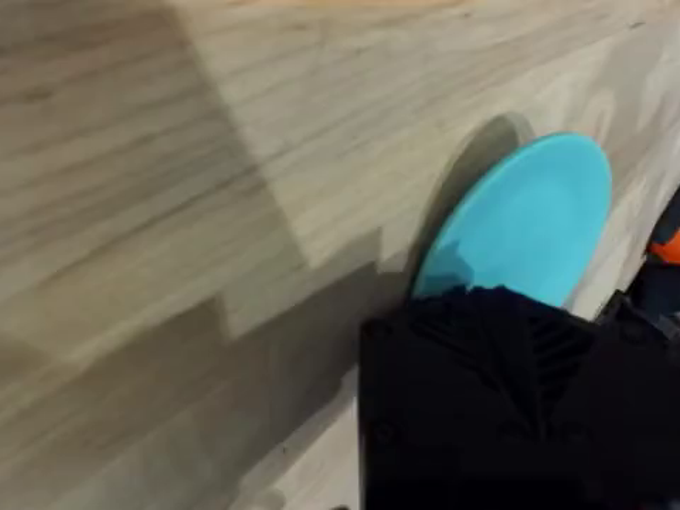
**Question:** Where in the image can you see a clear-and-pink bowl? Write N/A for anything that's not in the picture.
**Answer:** N/A

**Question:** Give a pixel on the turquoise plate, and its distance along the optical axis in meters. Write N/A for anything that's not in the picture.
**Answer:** (529, 218), 0.200 meters

